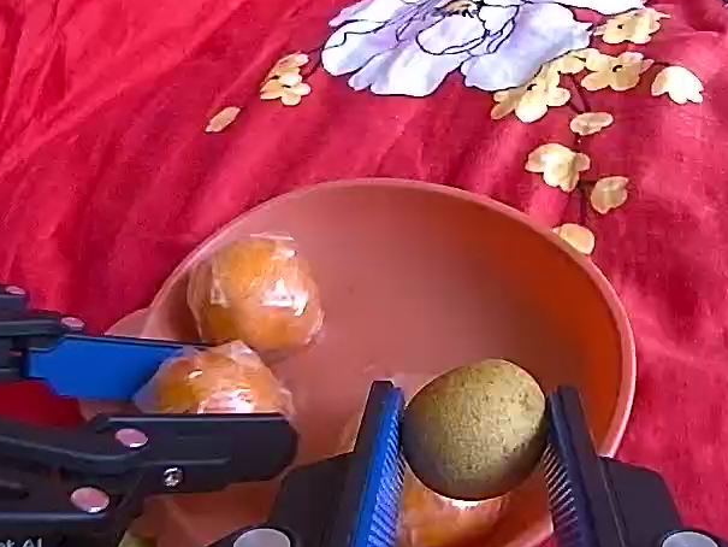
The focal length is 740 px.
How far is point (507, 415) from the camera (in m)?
0.110
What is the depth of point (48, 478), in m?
0.116
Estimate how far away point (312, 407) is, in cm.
21.3
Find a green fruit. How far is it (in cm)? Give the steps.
Location: (471, 429)
Edge pixels: (455, 368), (498, 495)
Span in pixels = √((498 − 455)² + (495 − 368)²) = 134 px
Actual span ≈ 2.1 cm
Distance = focal length × actual span ÷ span in pixels = 740 × 2.1 ÷ 134 = 11.6 cm
